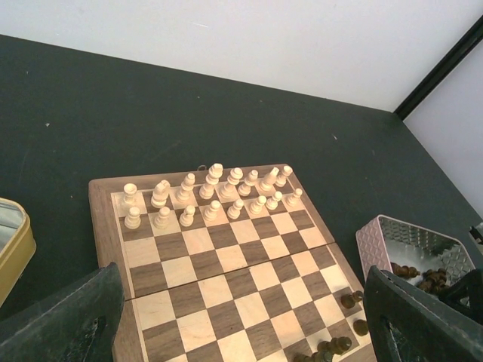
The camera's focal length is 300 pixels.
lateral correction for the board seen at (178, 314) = left
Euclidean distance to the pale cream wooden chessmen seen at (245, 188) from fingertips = 30 cm
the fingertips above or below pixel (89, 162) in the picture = below
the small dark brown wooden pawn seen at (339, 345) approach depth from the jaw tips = 11 cm
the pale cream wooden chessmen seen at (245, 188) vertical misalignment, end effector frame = down: 10 cm
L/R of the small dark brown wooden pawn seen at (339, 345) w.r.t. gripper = right
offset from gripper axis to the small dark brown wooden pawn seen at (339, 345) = right: 9 cm, down: 19 cm
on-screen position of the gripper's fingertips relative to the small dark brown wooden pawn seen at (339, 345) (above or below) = above
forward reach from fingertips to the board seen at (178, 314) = 12 cm
